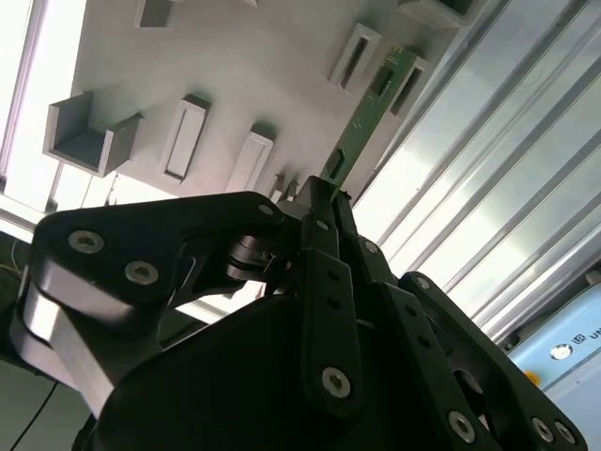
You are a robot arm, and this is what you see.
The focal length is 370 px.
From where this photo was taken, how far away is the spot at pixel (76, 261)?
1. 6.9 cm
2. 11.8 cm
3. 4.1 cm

1.

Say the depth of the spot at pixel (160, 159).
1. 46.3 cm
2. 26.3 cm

2.

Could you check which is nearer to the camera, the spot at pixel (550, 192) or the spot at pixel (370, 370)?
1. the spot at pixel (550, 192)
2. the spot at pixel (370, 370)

2.

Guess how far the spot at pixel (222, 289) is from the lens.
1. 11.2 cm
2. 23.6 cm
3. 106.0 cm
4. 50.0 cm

1.

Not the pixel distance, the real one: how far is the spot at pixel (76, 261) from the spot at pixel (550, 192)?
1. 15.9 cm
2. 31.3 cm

2.

